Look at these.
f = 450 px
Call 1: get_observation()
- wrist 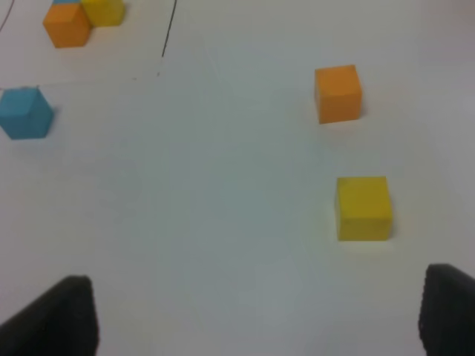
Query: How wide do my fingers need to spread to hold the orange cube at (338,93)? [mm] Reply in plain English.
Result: I'd put it at 41 millimeters.
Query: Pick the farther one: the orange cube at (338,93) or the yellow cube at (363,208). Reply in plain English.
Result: The orange cube, by depth.
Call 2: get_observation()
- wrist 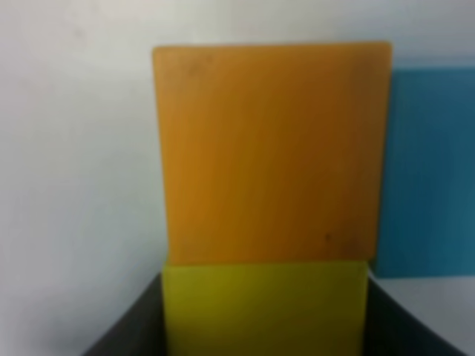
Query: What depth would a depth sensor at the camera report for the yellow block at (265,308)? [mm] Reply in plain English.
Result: About 109 millimeters.
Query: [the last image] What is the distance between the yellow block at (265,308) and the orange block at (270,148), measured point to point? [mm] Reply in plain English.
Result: It's about 40 millimeters.
